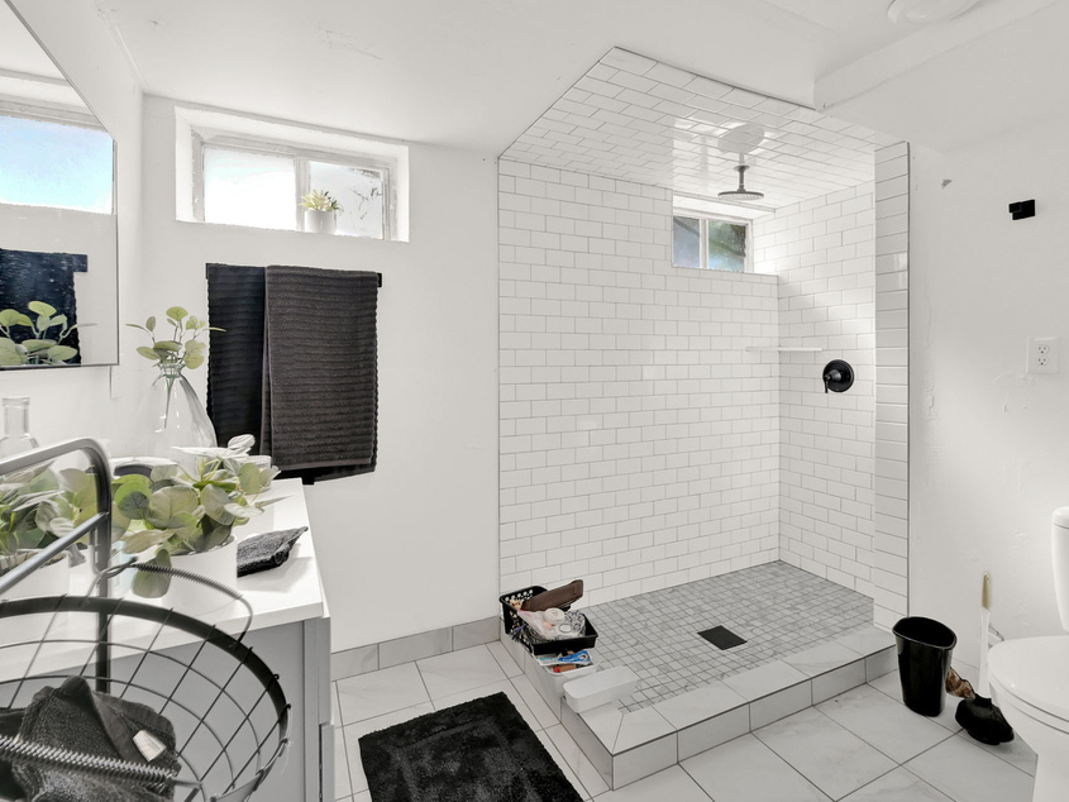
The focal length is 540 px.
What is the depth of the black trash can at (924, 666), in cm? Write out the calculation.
Endpoints: (925, 617), (925, 717)
Real size ≈ 37.7 cm
Apparent size = 717 - 617 = 100 px
Distance = focal length * real size / apparent size = 540 * 37.7 / 100 = 203.6 cm
